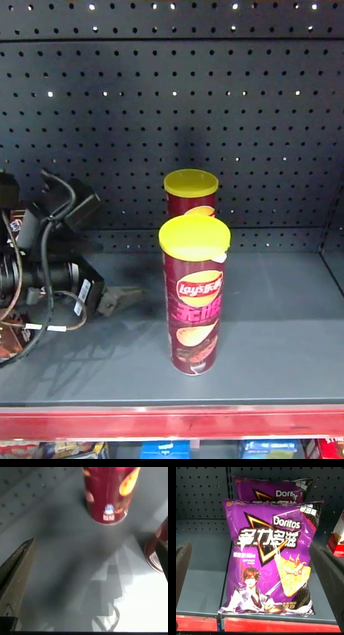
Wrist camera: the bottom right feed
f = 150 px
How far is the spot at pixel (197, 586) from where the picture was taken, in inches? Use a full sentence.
Along the camera's viewing axis, the spot at pixel (197, 586) is 15 inches out.

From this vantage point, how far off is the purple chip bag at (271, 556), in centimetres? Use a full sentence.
The purple chip bag at (271, 556) appears at a camera distance of 29 centimetres.

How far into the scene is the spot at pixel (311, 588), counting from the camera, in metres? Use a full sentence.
Seen from the camera, the spot at pixel (311, 588) lies at a depth of 0.40 metres.

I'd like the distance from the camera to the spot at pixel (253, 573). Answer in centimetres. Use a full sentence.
The range from the camera to the spot at pixel (253, 573) is 29 centimetres.

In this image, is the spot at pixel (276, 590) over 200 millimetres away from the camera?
yes

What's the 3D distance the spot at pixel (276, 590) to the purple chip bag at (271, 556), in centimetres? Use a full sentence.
The segment joining the spot at pixel (276, 590) and the purple chip bag at (271, 556) has a length of 7 centimetres.

